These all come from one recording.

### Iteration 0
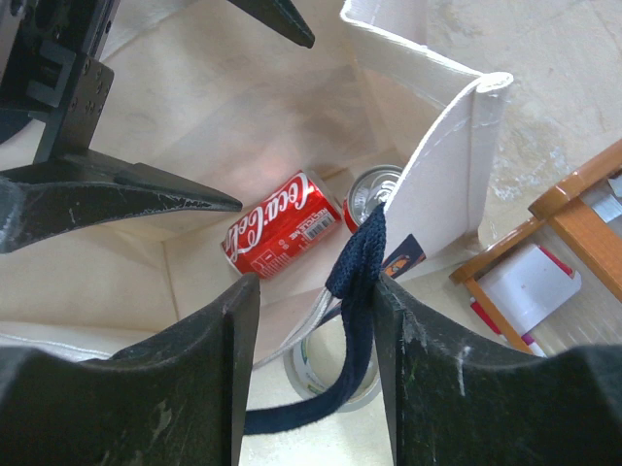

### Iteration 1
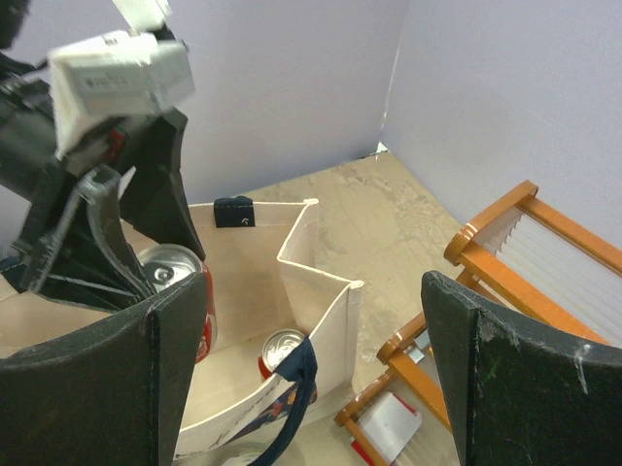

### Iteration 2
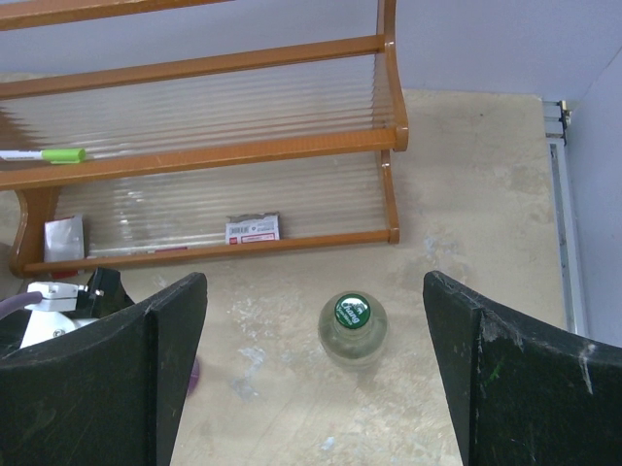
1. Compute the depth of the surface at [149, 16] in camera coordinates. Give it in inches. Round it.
21 inches.
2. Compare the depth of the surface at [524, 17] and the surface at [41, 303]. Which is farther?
The surface at [524, 17].
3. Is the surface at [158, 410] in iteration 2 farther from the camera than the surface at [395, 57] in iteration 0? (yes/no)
No.
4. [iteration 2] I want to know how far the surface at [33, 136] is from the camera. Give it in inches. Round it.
19 inches.
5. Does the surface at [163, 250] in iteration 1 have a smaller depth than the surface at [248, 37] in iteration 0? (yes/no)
No.
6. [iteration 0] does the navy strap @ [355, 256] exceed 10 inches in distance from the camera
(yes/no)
No.
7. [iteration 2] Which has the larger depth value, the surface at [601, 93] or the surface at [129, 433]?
The surface at [601, 93].
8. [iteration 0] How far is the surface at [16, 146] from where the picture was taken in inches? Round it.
9 inches.
